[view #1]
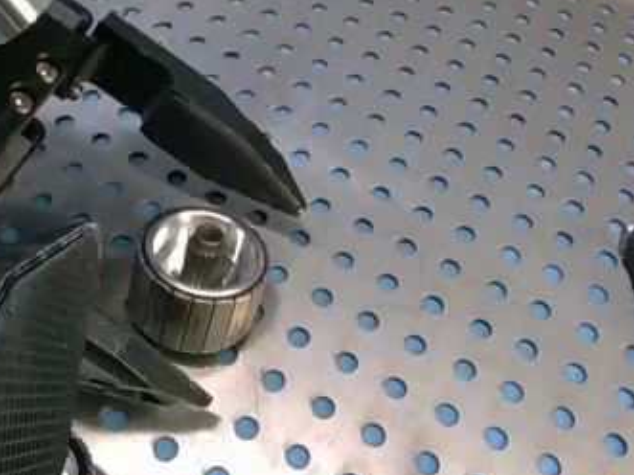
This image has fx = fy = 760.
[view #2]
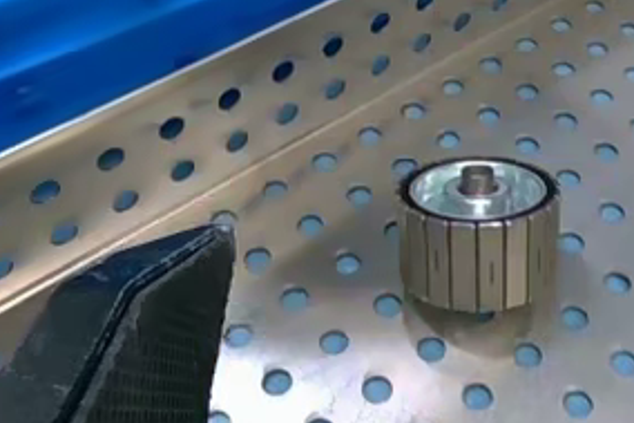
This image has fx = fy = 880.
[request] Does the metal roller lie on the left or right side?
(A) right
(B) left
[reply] A
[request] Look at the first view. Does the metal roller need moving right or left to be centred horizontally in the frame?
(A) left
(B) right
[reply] B
